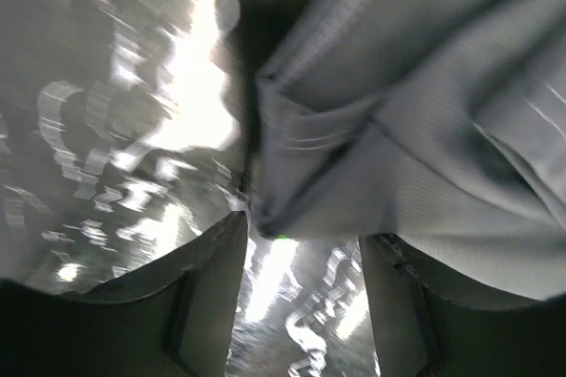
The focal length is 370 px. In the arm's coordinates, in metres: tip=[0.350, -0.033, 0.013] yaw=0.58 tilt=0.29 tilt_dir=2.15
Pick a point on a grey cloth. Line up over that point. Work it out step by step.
Grey cloth: at (435, 100)
Where the gripper would land: (302, 224)
Error right in the picture ≈ 0.041 m
Error up in the picture ≈ 0.056 m
Picture right, in the arm's axes = (cos(yaw), sin(yaw)) = (cos(0.58), sin(0.58)) = (0.836, 0.548)
Picture up, in the arm's axes = (-sin(yaw), cos(yaw)) = (-0.548, 0.836)
Move = error right × picture right + error up × picture up = 0.041 × (0.836, 0.548) + 0.056 × (-0.548, 0.836) = (0.004, 0.069) m
Goal = tip + move = (0.350, -0.033) + (0.004, 0.069) = (0.354, 0.036) m
Distance to move = √(0.004² + 0.069²) = 0.069 m
Already lined up (within 0.02 m)? 0.069 ≥ 0.02, so no
